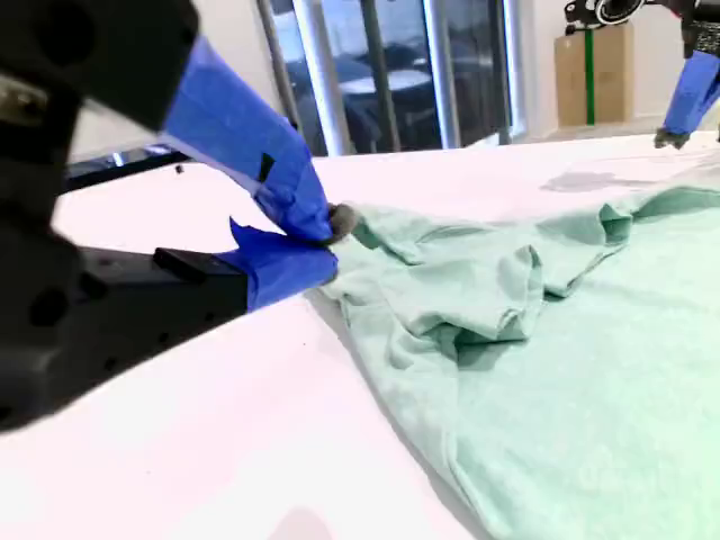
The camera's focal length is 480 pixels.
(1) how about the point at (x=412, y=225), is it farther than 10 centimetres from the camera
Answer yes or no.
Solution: yes
